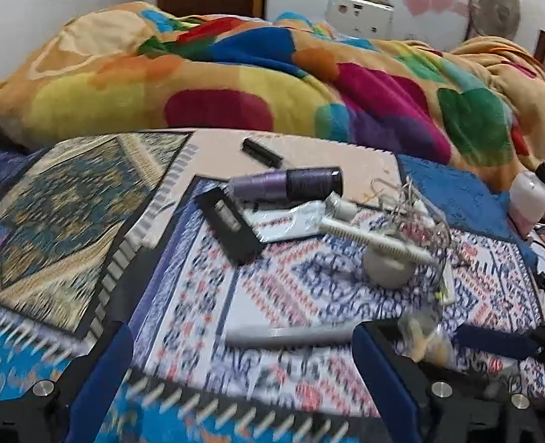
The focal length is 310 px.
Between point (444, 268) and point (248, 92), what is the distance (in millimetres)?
301

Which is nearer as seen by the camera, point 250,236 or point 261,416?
point 261,416

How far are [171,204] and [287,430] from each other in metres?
0.184

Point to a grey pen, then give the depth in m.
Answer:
[285, 334], 0.167 m

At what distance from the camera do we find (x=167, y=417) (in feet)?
0.417

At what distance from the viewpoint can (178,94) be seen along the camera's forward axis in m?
0.351

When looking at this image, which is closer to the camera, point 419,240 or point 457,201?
point 419,240

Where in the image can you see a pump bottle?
(530, 195)

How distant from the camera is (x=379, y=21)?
4.450 ft

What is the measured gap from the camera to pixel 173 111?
13.95 inches

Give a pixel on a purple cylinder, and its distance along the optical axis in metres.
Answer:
(285, 183), 0.232 metres

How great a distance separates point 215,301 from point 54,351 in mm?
110

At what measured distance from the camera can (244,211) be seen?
9.20 inches

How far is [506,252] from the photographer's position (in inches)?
9.35

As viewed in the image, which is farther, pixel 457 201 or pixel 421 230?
pixel 457 201

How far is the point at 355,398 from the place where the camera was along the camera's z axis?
0.474 ft

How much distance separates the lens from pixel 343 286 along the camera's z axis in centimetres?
19.7

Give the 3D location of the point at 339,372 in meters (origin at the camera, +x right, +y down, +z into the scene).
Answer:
(0.039, 0.083, 0.155)

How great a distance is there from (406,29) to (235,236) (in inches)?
86.43

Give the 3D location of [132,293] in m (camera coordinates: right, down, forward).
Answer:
(-0.088, 0.045, 0.177)

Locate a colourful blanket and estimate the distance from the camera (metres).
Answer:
(266, 85), 0.374 metres
